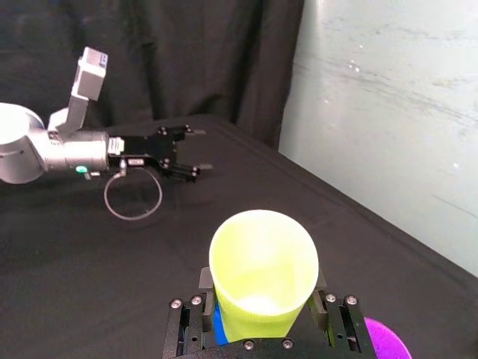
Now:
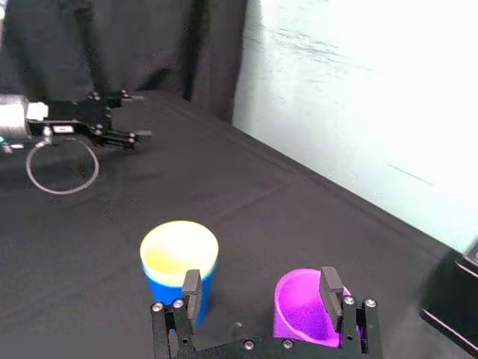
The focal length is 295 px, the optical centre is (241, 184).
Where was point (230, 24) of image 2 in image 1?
[281, 54]
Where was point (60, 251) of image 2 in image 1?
[127, 272]
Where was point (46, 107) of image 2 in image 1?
[123, 142]
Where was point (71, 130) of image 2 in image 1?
[142, 163]
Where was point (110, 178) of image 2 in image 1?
[168, 203]
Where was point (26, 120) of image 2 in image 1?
[107, 154]
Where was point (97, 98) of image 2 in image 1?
[164, 133]
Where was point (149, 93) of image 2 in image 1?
[200, 118]
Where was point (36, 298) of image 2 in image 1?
[109, 315]
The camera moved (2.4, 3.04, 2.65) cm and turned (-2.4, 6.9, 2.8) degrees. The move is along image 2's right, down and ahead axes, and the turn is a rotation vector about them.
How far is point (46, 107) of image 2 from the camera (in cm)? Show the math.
In image 1: (123, 142)
Lens distortion: small
Corrected for the turn = (123, 142) rotated by (2.4, -6.9, -2.8) degrees = (76, 134)
Disparity in x = 76 − 46 = 30 px
Pixels from centre = 76 − 241 = -165 px
Depth = (focal length × move right − pixels from centre × move ahead) ÷ disparity = (295 × 2.4 − (-165) × 2.65) ÷ 30 = (708 − (-437.25)) ÷ 30 = 1145.25 ÷ 30 = 38.2 cm
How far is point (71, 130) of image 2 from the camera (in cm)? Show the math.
In image 1: (142, 163)
Lens distortion: small
Corrected for the turn = (142, 163) rotated by (2.4, -6.9, -2.8) degrees = (99, 155)
Disparity in x = 99 − 71 = 28 px
Pixels from centre = 99 − 241 = -142 px
Depth = (focal length × move right − pixels from centre × move ahead) ÷ disparity = (295 × 2.4 − (-142) × 2.65) ÷ 28 = (708 − (-376.3)) ÷ 28 = 1084.3 ÷ 28 = 38.7 cm
